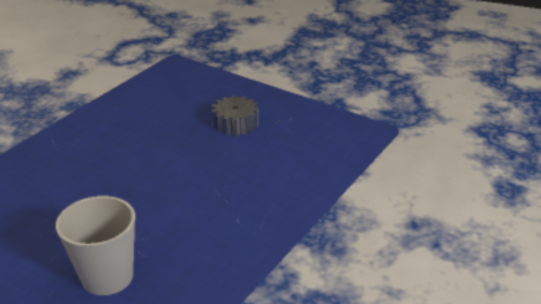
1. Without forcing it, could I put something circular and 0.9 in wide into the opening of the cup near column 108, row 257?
yes
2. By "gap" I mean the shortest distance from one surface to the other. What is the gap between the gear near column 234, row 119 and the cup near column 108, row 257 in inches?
around 7.2 in
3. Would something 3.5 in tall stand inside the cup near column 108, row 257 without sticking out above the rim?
no
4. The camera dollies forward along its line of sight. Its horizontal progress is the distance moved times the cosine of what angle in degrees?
around 35°
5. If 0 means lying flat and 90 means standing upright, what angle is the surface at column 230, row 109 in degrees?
around 0°
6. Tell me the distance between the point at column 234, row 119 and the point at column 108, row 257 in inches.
around 8.8 in
